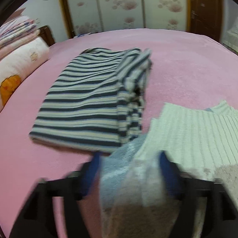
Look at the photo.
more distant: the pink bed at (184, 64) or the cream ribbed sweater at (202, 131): pink bed
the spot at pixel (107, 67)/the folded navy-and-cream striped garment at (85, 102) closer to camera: folded navy-and-cream striped garment at (85, 102)
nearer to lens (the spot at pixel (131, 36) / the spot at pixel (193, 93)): spot at pixel (193, 93)
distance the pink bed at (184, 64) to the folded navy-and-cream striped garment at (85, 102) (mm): 294
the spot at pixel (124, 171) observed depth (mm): 94
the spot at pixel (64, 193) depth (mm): 53
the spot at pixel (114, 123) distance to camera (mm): 133
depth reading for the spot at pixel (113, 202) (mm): 77
